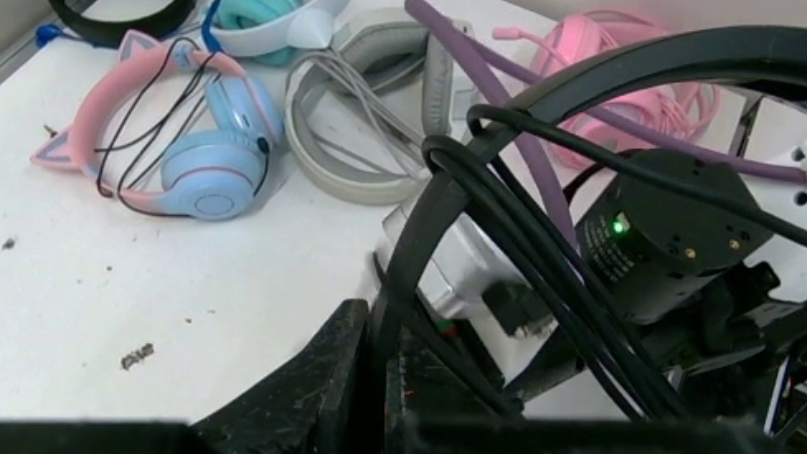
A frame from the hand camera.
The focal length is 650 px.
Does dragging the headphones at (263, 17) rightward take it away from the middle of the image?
No

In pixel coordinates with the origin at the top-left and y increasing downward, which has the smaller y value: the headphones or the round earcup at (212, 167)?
The headphones

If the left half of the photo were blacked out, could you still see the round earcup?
No

